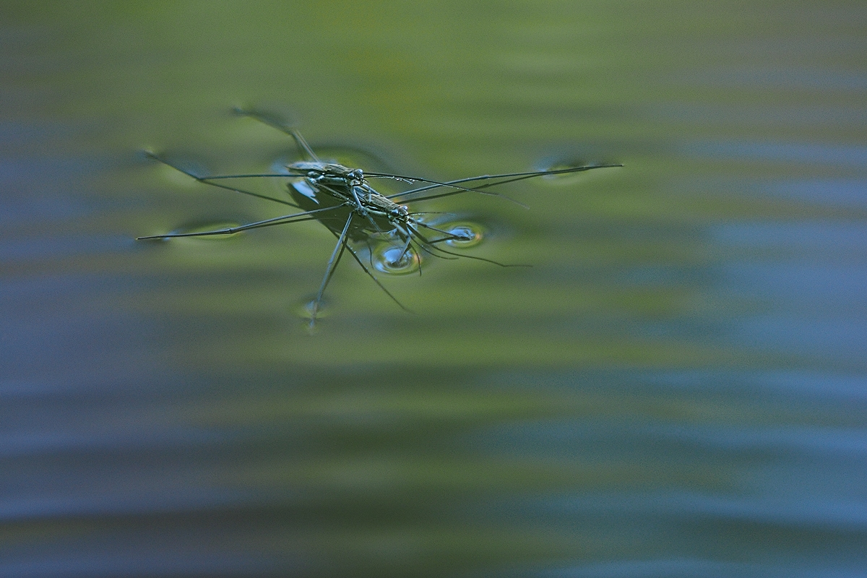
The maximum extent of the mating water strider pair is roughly 3.0 cm.
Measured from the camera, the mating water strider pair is 5.7 cm away.
